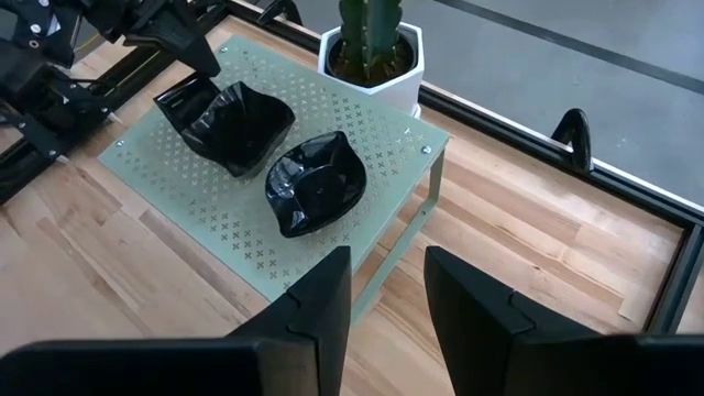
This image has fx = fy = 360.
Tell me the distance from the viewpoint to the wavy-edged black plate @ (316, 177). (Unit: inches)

Approx. 12.8 in

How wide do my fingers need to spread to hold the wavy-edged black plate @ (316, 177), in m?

Approx. 0.090 m

